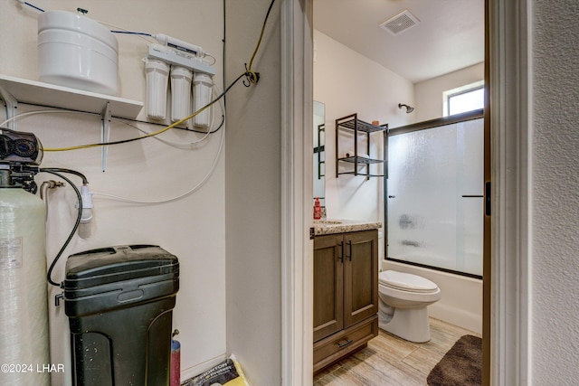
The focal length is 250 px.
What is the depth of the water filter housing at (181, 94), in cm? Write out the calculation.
Opposite edges: (181, 67), (181, 119)
Physical size ≈ 29.5 cm
Size in the image = 119 - 67 = 52 px
Depth = focal length × physical size / size in the image = 250 × 29.5 / 52 = 141.8 cm
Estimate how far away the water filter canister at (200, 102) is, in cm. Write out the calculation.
Opposite edges: (203, 73), (202, 130)
Physical size ≈ 33.4 cm
Size in the image = √((203 - 202)² + (130 - 73)²) = 57 px
Depth = focal length × physical size / size in the image = 250 × 33.4 / 57 = 146.5 cm
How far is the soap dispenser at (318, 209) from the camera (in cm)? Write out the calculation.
Opposite edges: (317, 196), (317, 219)
Physical size ≈ 19.9 cm
Size in the image = 219 - 196 = 23 px
Depth = focal length × physical size / size in the image = 250 × 19.9 / 23 = 216.3 cm
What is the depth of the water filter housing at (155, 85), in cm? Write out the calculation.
Opposite edges: (156, 59), (159, 121)
Physical size ≈ 32.4 cm
Size in the image = √((159 - 156)² + (121 - 59)²) = 62 px
Depth = focal length × physical size / size in the image = 250 × 32.4 / 62 = 130.6 cm
